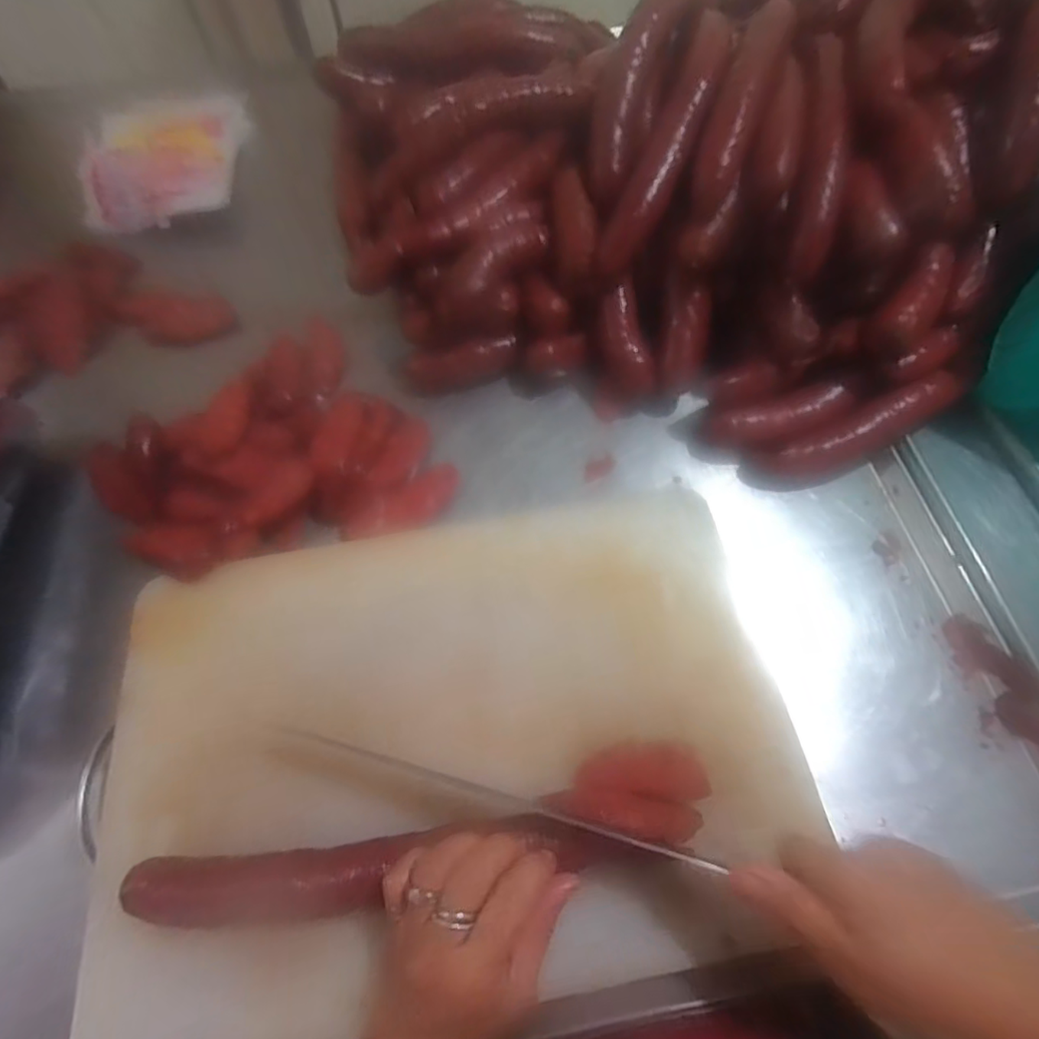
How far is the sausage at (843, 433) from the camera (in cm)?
45.2
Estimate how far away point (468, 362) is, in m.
0.492
